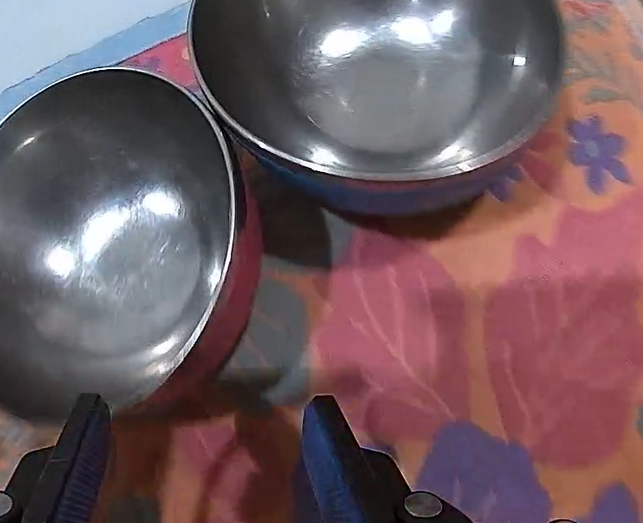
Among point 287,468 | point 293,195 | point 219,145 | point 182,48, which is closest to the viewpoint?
point 219,145

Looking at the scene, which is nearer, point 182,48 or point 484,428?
point 484,428

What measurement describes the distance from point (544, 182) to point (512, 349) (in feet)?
0.209

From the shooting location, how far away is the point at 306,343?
0.181 meters

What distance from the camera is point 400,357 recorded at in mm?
174

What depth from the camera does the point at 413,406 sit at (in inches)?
6.66

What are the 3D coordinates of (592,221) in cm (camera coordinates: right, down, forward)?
(10.5, -1.5, 17.4)

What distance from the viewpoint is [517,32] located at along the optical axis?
14.6 cm

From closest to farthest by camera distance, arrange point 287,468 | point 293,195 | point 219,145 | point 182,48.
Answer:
point 219,145 → point 287,468 → point 293,195 → point 182,48

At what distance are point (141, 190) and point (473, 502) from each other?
16.3 centimetres

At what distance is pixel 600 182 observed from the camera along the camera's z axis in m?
0.177

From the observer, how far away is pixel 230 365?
0.601 ft

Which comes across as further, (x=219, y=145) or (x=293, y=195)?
(x=293, y=195)

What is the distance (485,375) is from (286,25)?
0.141 m

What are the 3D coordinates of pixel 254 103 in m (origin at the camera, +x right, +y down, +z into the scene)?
(-0.020, -0.052, 0.160)

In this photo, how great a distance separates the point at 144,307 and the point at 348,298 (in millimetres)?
74

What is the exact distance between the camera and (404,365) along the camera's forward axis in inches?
6.83

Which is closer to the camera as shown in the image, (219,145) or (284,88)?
(219,145)

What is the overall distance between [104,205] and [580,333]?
181mm

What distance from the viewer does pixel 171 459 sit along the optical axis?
0.177 m

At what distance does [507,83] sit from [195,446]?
0.556 feet

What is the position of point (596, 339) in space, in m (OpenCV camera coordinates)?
(0.101, 0.026, 0.163)

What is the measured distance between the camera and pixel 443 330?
174mm
